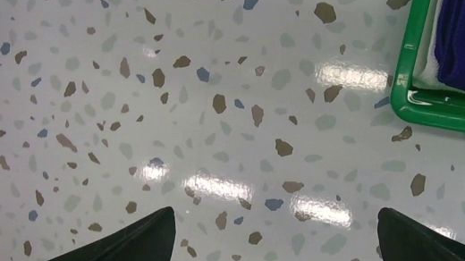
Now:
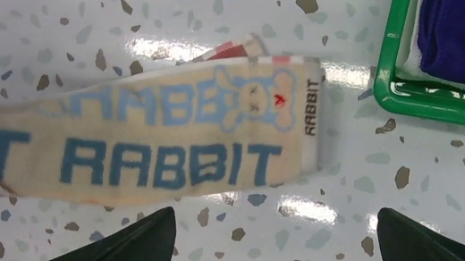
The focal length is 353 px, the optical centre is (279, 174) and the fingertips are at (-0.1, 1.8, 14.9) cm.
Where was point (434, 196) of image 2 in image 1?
[449, 203]
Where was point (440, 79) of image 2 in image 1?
[457, 89]
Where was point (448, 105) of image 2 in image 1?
[464, 115]
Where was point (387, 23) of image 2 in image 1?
[405, 34]
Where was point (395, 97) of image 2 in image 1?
[412, 107]
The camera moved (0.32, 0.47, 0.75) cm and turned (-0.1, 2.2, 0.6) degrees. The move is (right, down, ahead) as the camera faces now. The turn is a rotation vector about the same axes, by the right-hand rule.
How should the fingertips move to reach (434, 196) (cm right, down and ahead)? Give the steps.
Same point in image 1: (449, 203)
Lens distortion: small
Without the rotation = (449, 203) rotated by (0.1, -2.2, -0.6) degrees = (433, 200)
Shift in y = 200 − 196 = 4 px, too small to triangulate
Estimated depth ≈ 31.1 cm
Right of the camera = (x − centre x) × depth ÷ focal length = (434 − 279) × 31.1 ÷ 353 = 13.7 cm
Down from the camera = (y − centre y) × depth ÷ focal length = (196 − 174) × 31.1 ÷ 353 = 1.9 cm
Offset = (right, down, depth) − fingertips = (13.7, 1.9, 31.1) − (-0.1, 1.8, 14.9) = (13.8, 0.1, 16.2) cm
If I closed now, would that point be between the fingertips? no
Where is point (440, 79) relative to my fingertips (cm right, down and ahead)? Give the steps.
Same point in image 1: (457, 89)
Lens distortion: small
Without the rotation = (457, 89) rotated by (0.1, -2.2, -0.6) degrees = (440, 88)
Shift in y = 88 − 79 = 9 px, too small to triangulate
Estimated depth ≈ 26.4 cm
Right of the camera ≈ 12.2 cm
Down from the camera ≈ -7.2 cm
Offset = (right, down, depth) − fingertips = (12.2, -7.2, 26.4) − (-0.1, 1.8, 14.9) = (12.3, -9.0, 11.5) cm
If I closed now, would that point be between the fingertips? no
